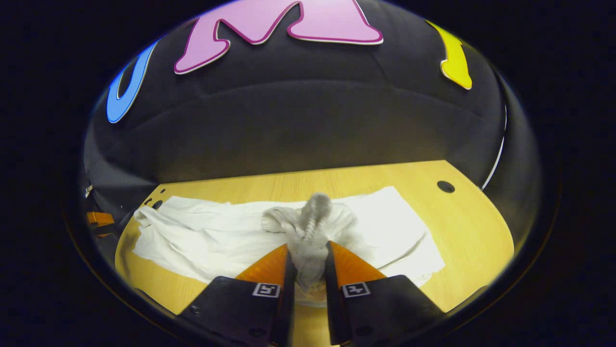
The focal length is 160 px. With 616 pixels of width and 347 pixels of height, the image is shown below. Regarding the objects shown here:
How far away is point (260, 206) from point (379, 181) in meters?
0.27

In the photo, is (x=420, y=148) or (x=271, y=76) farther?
(x=420, y=148)

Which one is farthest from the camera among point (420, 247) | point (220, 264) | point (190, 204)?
point (190, 204)

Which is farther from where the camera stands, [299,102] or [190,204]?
[190,204]

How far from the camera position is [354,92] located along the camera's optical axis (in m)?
0.22

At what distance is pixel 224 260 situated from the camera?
7.35 inches

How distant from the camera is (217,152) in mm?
309

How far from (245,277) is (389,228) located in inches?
7.95

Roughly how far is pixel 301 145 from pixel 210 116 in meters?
0.20

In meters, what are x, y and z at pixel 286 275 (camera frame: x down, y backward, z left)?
(0.072, -0.080, 0.015)

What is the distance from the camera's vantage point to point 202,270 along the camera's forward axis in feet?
0.53

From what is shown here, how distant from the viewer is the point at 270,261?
98 mm

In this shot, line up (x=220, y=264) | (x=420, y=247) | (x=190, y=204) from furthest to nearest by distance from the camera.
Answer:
(x=190, y=204), (x=220, y=264), (x=420, y=247)

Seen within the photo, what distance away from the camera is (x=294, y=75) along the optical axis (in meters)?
0.20

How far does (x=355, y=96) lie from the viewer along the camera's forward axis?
228mm

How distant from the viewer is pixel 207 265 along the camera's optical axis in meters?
0.17

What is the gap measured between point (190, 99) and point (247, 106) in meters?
0.13

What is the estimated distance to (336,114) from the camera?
0.26m

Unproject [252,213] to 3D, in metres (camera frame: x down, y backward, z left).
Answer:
(0.080, -0.280, 0.111)

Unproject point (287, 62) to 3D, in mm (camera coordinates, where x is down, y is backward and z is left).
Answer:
(-201, -173, 34)

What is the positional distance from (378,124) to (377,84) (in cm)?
9.9

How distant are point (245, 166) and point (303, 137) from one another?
167 millimetres

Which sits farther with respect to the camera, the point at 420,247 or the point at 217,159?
the point at 217,159
